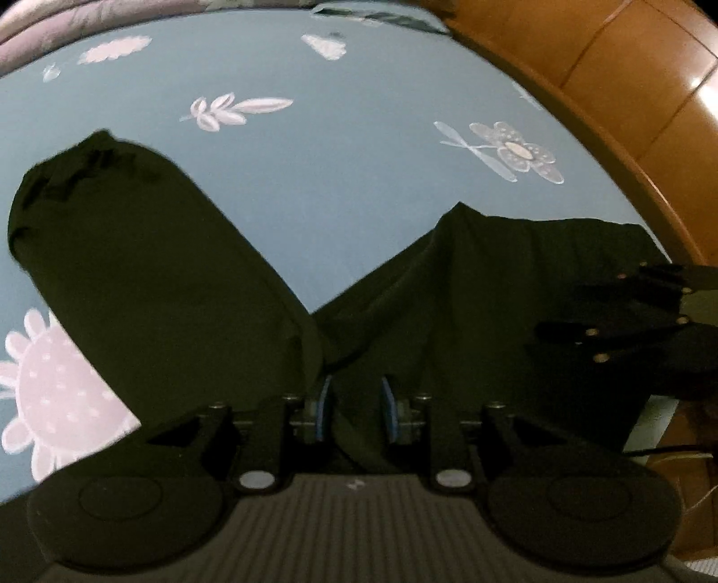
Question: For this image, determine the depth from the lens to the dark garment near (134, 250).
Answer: That's 18.8 centimetres.

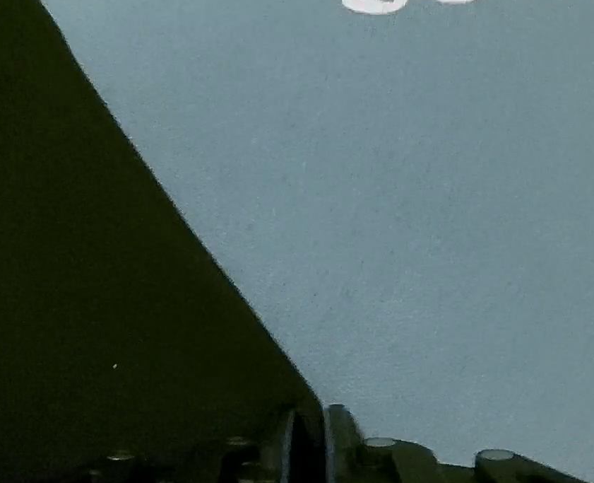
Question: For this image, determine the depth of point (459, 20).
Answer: That's 21.9 centimetres.

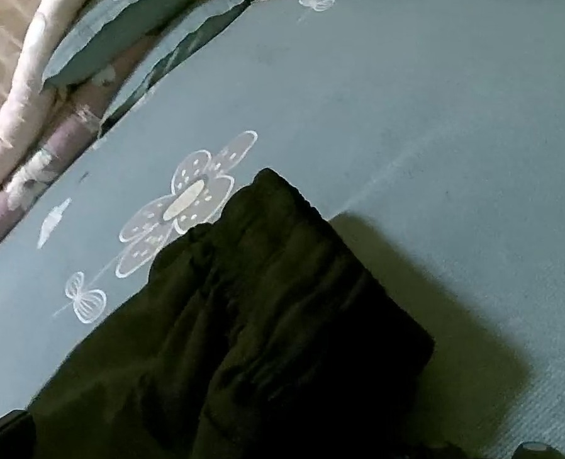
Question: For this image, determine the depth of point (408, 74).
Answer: That's 27.7 centimetres.

